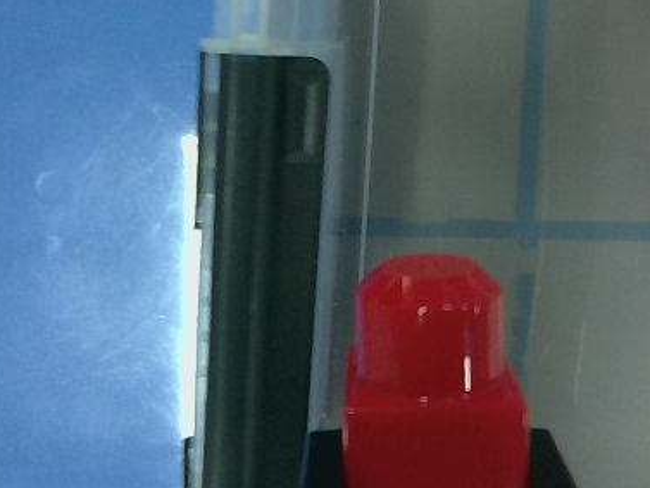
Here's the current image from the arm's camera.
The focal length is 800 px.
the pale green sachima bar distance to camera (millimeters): pale green sachima bar not found
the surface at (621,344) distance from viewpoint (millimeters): 405
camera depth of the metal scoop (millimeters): no metal scoop in view
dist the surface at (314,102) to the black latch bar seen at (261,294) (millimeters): 43
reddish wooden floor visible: no
